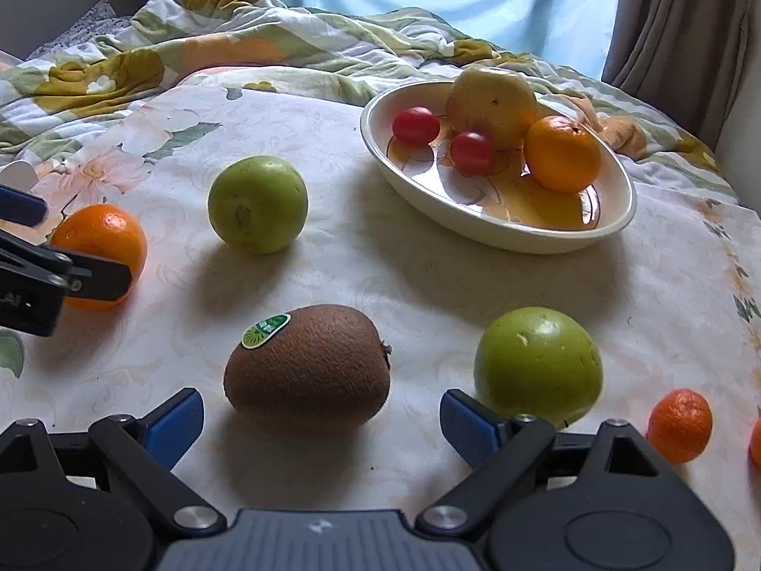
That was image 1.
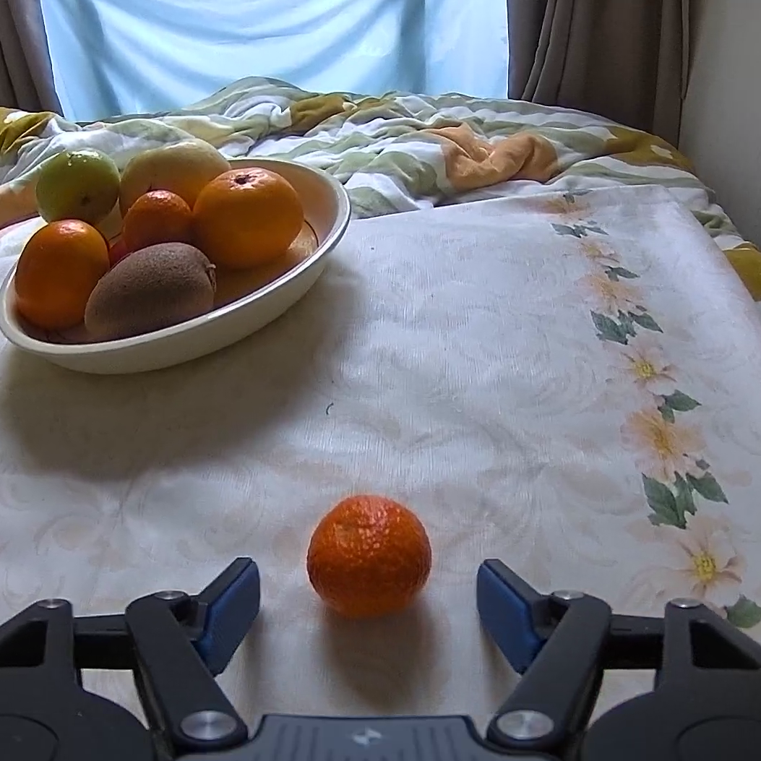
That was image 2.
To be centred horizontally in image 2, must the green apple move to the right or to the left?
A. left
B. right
B
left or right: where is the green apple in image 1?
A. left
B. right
A
